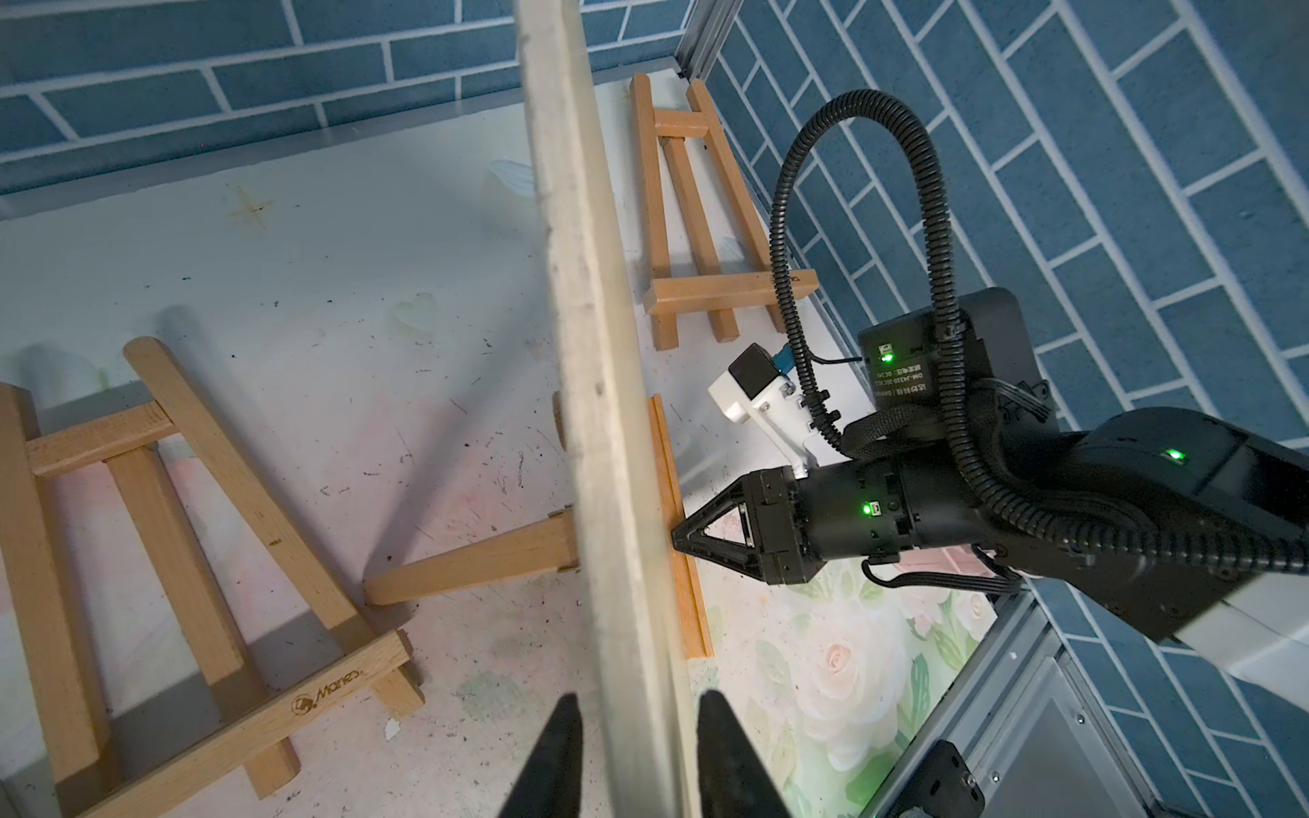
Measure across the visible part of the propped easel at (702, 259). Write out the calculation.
Physical size ≈ 22.9 cm
Opposite edges: (673, 110), (718, 340)
Size in the image = √((718 - 673)² + (340 - 110)²) = 234 px
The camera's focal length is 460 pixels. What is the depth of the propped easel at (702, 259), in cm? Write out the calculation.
Depth = focal length × physical size / size in the image = 460 × 22.9 / 234 = 45.0 cm
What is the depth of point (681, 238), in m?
0.48
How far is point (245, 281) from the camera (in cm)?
33.8
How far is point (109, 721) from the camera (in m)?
0.26
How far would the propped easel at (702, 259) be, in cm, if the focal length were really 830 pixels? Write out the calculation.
Depth = focal length × physical size / size in the image = 830 × 22.9 / 234 = 81.2 cm
